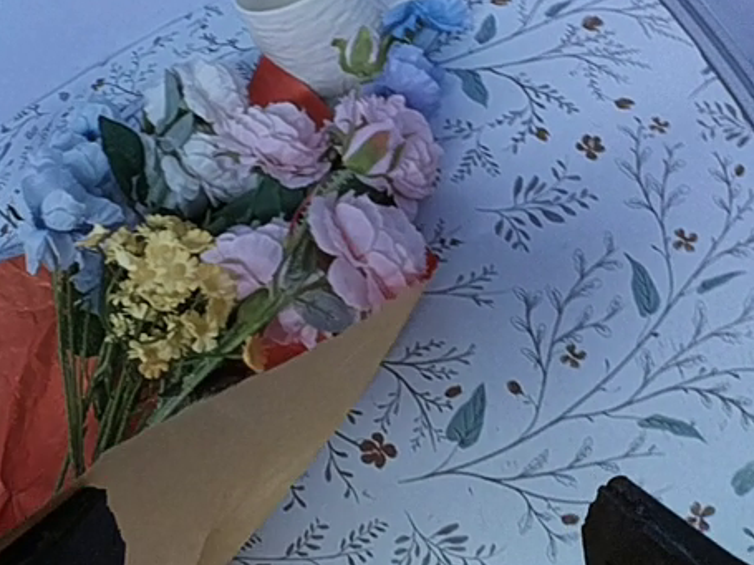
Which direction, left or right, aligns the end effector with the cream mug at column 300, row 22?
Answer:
left
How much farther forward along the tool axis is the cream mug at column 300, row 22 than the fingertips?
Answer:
30.0 cm
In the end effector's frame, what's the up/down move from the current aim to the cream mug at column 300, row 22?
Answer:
6.4 cm up
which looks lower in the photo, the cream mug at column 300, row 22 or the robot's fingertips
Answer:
the robot's fingertips
